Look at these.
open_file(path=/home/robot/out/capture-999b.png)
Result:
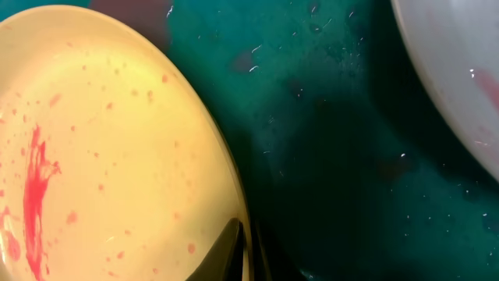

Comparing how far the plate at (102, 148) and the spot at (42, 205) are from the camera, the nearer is the plate at (102, 148).
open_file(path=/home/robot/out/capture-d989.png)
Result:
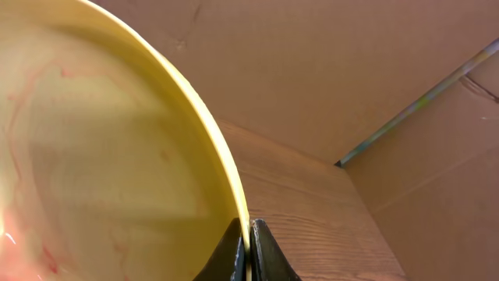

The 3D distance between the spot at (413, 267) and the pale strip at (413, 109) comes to 45.4cm.
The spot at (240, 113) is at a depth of 67.3cm.
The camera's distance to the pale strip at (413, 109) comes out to 78.0cm.
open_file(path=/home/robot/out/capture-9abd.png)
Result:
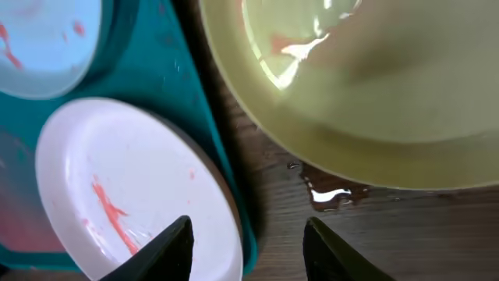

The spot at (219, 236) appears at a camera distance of 19.2cm.
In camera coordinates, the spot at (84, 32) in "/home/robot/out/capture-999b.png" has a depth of 11.5cm.
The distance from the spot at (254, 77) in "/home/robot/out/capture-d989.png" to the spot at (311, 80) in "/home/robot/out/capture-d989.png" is 15.8cm.
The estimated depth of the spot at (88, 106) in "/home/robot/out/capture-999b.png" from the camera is 12.4cm.
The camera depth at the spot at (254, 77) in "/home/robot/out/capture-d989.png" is 60.6cm.
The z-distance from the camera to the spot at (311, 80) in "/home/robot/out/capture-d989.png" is 65.4cm.
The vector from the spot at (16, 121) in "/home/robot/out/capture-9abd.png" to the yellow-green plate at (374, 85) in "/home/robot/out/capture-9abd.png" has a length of 29.8cm.
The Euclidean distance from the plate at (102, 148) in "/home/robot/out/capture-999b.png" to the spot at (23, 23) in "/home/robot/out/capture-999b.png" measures 6.8cm.
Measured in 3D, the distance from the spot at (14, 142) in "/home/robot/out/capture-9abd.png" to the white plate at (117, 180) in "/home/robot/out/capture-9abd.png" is 13.1cm.
